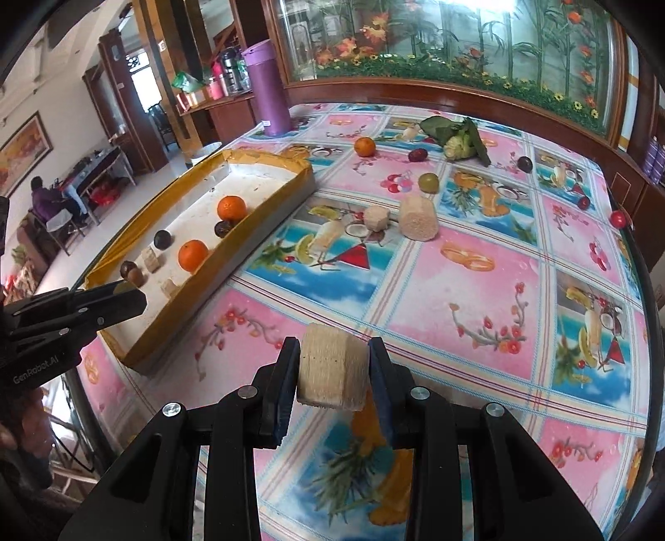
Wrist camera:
(1) Give me the range from the camera to pixel (384, 372).
Solution: 0.090 m
(2) How far is the round fruit at (428, 182) from me, looking through this camera?
Solution: 0.263 m
(3) Tell me how far it is between pixel (386, 261) and the round fruit at (428, 182).
Solution: 0.122 m
(4) depth of pixel (219, 411)
Solution: 0.066 m
(5) How much distance lies between pixel (384, 372) and pixel (534, 374), point to point?
Solution: 0.143 m
(6) For this image, determine the depth of pixel (386, 261).
Solution: 0.220 m
(7) Pixel (534, 374) — depth?
Solution: 0.134 m
(8) As seen in the photo, which lies farther from the camera: pixel (321, 178) or pixel (265, 94)?
Solution: Pixel (265, 94)
